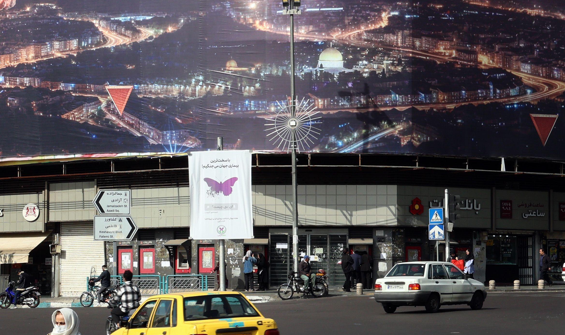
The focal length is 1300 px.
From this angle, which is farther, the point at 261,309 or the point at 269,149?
the point at 269,149

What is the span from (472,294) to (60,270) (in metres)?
26.9

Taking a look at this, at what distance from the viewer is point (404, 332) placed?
2641 cm

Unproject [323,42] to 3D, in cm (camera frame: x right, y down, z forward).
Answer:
(166, -507, 5299)

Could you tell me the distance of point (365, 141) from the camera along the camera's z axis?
5283 centimetres

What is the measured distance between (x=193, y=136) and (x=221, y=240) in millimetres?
6781

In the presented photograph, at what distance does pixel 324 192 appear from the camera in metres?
53.4

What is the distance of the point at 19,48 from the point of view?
55992 millimetres

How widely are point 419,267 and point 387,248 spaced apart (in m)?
20.1

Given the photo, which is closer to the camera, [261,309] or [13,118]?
[261,309]

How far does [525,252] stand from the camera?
5750 centimetres

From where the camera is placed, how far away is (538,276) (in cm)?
5752

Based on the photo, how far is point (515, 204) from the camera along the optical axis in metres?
56.7

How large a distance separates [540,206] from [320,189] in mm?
10522

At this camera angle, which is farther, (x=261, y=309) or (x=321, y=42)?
(x=321, y=42)

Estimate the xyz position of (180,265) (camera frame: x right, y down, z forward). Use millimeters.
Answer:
(-4209, 4054, 53782)

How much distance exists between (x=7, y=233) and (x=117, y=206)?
23087 mm

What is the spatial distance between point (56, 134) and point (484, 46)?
1837 cm

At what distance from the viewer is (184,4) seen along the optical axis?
53828 millimetres

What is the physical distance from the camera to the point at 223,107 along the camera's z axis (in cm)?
5321

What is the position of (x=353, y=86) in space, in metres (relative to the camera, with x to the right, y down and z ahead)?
(2.86, -3.30, 52.86)
